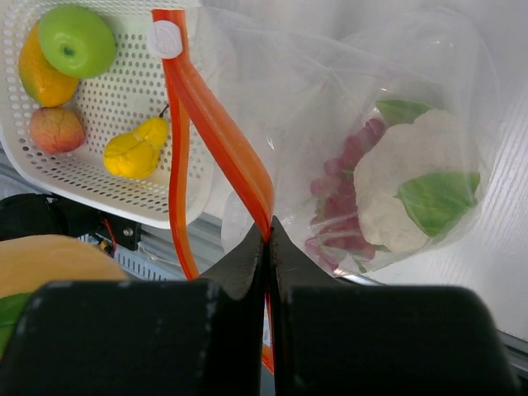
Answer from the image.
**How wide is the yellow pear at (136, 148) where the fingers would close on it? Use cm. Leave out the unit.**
6

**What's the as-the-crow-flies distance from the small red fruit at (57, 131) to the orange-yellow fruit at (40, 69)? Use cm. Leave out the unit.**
8

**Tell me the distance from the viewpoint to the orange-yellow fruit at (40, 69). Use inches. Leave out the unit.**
16

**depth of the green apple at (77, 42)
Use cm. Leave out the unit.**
36

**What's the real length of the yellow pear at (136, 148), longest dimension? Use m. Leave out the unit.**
0.08

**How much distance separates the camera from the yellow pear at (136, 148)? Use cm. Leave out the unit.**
39

